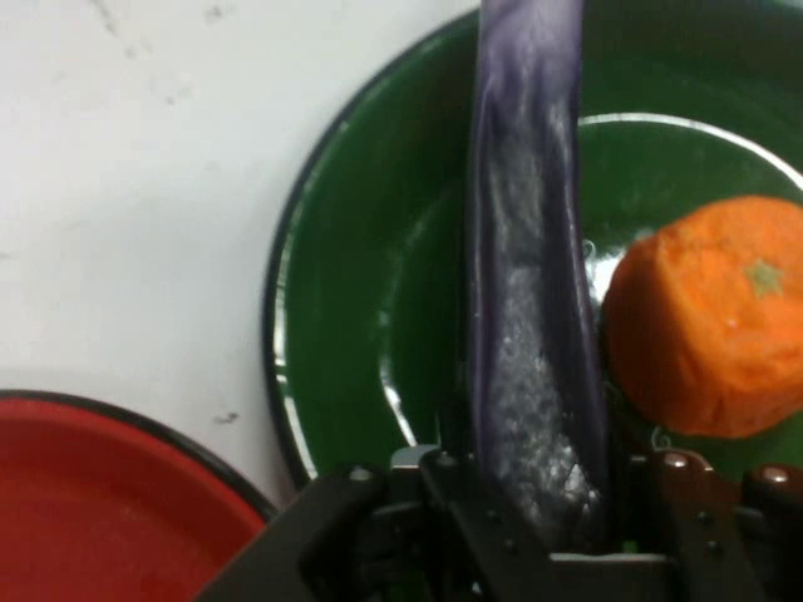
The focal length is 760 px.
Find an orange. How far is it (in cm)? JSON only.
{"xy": [709, 315], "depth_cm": 19.6}
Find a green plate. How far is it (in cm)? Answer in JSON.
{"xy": [340, 340], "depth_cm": 25.0}
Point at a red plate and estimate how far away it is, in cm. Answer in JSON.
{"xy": [102, 503], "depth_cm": 23.1}
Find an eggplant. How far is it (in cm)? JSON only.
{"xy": [533, 315], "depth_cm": 17.3}
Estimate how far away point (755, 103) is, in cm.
26.9
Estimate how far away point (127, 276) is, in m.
0.282
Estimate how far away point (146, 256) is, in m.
0.284
